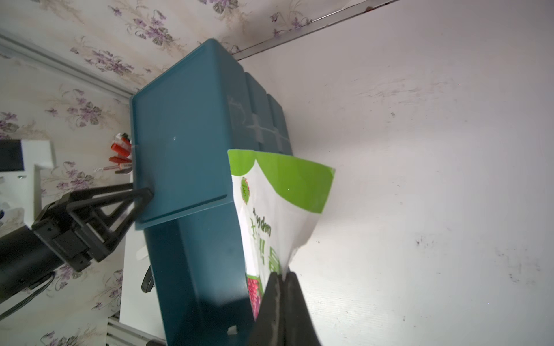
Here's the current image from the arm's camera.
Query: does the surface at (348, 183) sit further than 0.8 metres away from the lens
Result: Nope
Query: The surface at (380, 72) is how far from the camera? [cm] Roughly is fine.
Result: That's 37 centimetres.
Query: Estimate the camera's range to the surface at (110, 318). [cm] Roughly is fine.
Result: Depth: 63 centimetres.
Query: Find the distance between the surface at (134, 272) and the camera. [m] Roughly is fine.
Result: Roughly 0.60 metres from the viewpoint.
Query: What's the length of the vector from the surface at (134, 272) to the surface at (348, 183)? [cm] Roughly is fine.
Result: They're about 68 centimetres apart.
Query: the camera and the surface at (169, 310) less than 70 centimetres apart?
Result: Yep
